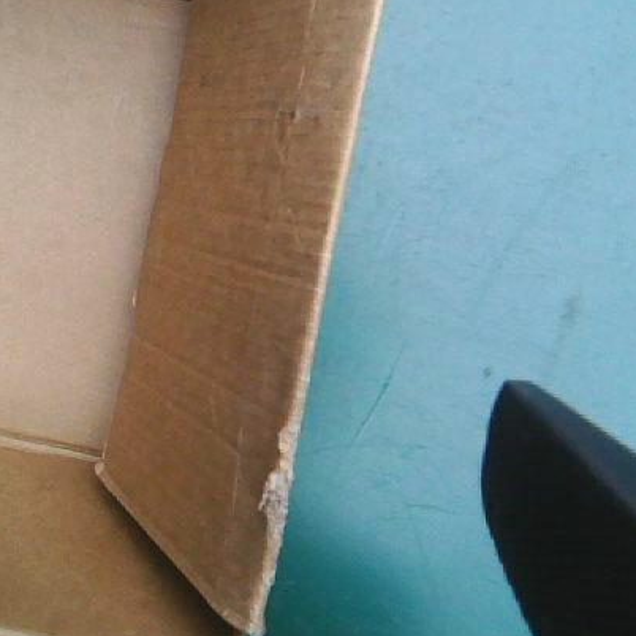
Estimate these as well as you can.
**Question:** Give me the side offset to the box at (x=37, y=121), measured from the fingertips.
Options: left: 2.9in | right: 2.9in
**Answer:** left: 2.9in

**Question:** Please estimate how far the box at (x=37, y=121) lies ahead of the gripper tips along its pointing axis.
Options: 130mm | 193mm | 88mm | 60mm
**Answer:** 193mm

